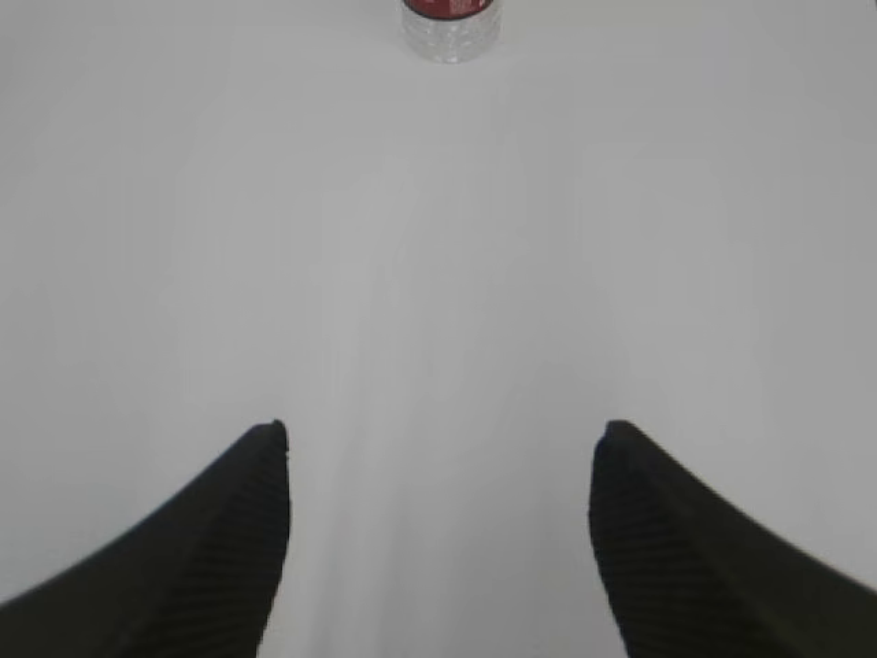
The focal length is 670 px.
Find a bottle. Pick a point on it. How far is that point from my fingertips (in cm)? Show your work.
Where the fingertips would meet: at (435, 444), depth ≈ 12.1 cm
Bottle: at (446, 30), depth ≈ 42.0 cm
Forward = object depth − fingertip depth = 42.0 − 12.1 = 29.9 cm
Right of the fingertips ≈ 0.4 cm
Down from the fingertips ≈ -19.5 cm
Total distance = √(forward² + right² + down²) = √(29.9² + 0.4² + (-19.5)²) = 35.7 cm
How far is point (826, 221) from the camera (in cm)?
37.5
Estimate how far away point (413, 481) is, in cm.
32.1
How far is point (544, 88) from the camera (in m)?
0.430
